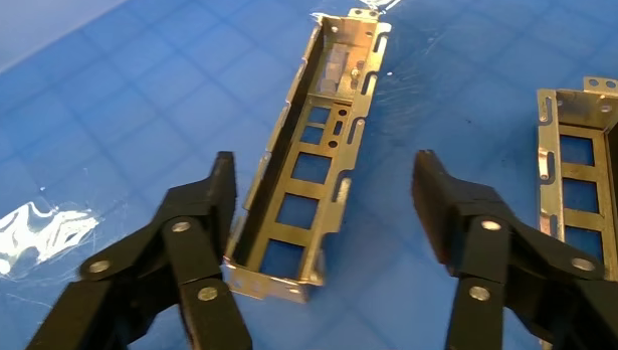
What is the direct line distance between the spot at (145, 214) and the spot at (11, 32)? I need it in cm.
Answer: 14.2
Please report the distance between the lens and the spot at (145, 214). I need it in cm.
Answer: 18.4
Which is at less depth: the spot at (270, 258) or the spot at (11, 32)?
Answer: spot at (270, 258)
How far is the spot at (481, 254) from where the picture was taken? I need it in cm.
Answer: 10.7
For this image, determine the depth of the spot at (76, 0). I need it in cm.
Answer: 24.5
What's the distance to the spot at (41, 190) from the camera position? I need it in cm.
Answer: 19.5
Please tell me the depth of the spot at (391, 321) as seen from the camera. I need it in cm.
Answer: 15.5
